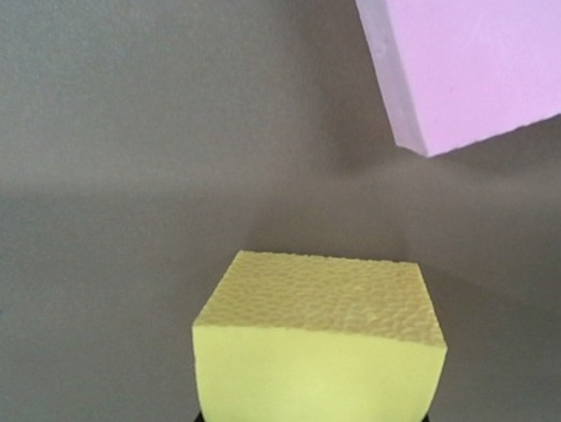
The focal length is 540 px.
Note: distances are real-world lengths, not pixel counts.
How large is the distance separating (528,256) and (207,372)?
0.12m

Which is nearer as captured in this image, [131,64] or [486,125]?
[486,125]

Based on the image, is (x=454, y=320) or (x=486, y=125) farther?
(x=454, y=320)

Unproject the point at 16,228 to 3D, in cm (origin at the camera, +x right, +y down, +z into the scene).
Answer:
(-8.8, 0.6, 19.3)

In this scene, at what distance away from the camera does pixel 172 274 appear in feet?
0.62

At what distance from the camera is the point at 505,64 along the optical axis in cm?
11.3

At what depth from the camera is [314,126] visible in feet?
0.58

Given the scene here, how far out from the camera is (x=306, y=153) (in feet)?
0.59

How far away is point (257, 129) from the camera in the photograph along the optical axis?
17.9 centimetres

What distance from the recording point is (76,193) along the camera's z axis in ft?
0.62

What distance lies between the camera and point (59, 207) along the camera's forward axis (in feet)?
0.62

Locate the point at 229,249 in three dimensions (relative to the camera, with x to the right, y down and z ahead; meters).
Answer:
(-0.017, 0.013, 0.187)

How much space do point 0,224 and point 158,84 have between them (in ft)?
0.24

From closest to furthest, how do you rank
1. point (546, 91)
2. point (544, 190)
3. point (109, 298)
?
point (546, 91) < point (544, 190) < point (109, 298)

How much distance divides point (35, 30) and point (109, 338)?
0.10 m

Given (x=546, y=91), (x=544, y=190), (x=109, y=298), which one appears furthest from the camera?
(x=109, y=298)

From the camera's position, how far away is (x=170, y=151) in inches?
7.23

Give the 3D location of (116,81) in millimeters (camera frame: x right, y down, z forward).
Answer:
(-51, -41, 181)

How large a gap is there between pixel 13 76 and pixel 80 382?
0.11 meters

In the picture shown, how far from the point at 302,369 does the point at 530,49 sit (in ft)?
0.29

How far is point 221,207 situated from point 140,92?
44mm

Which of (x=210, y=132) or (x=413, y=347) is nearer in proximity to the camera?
(x=413, y=347)

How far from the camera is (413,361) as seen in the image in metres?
0.12
